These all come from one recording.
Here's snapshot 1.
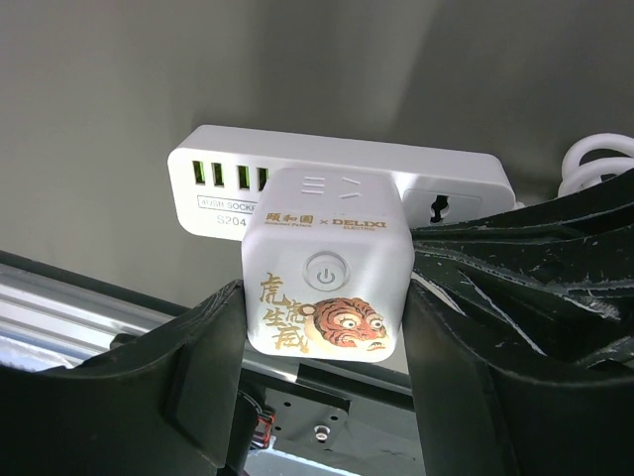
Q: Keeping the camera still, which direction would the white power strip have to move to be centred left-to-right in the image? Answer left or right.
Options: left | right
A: right
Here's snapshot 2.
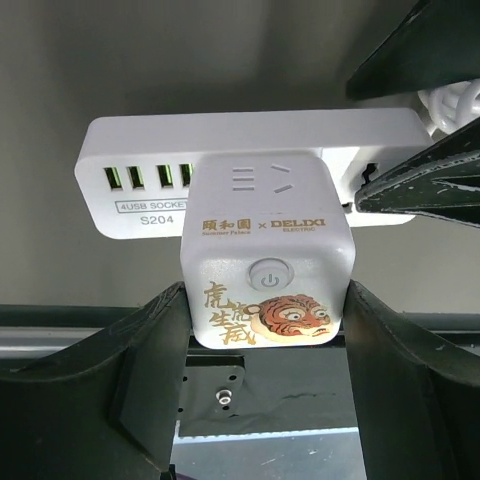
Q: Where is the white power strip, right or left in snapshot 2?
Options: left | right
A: left
